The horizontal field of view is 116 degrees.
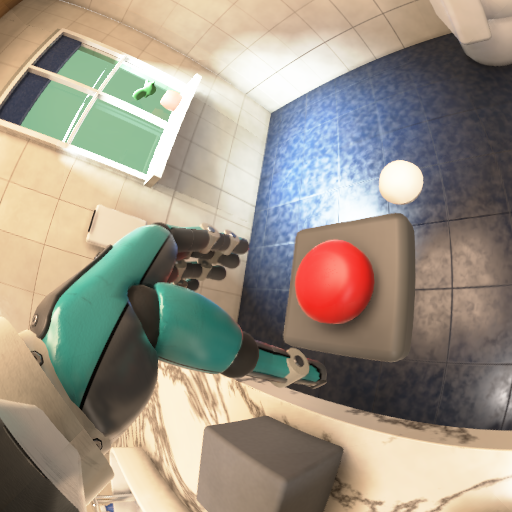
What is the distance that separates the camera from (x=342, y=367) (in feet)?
3.558

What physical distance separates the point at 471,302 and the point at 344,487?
3.110 ft

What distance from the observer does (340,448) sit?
18.0cm

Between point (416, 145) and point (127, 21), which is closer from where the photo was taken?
point (416, 145)

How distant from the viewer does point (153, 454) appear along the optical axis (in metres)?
0.450

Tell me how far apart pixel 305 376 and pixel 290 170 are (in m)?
1.819

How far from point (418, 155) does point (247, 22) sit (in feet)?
4.808

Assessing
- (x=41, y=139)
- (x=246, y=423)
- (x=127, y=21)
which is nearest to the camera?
(x=246, y=423)

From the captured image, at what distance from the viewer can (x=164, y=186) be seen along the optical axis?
4.787 feet

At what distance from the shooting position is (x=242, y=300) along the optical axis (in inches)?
69.78

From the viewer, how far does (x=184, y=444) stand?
36.8cm

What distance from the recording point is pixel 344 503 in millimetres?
154

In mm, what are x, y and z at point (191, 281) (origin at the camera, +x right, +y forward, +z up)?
(-35, 135, -14)

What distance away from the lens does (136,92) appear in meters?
1.252

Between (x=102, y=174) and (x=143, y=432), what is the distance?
4.219 ft

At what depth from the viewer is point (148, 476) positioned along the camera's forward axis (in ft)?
1.241

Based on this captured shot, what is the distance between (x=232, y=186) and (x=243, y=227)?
318mm

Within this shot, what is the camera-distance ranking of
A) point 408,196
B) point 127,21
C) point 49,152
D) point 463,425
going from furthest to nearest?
point 127,21 → point 49,152 → point 463,425 → point 408,196

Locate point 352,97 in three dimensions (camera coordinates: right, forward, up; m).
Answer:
(0.686, 1.461, 1.127)

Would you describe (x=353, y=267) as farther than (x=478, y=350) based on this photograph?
No

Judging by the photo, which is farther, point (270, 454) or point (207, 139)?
point (207, 139)

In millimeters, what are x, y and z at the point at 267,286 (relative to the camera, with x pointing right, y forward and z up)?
(74, 1623, -197)

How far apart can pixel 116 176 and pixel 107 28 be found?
4.264 ft
